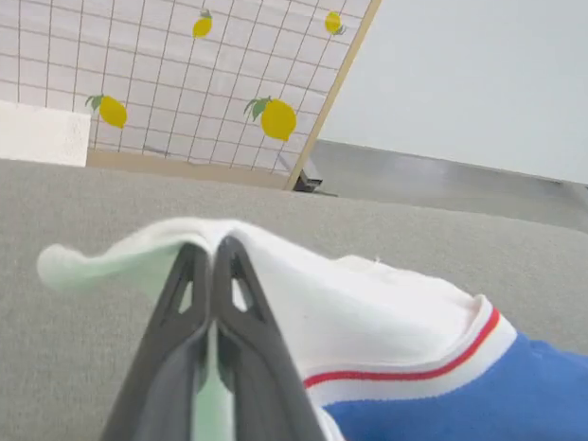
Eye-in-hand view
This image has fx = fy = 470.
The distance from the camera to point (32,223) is 312 mm.
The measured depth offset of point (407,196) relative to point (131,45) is 581 mm.
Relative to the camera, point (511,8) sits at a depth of 1177 mm.
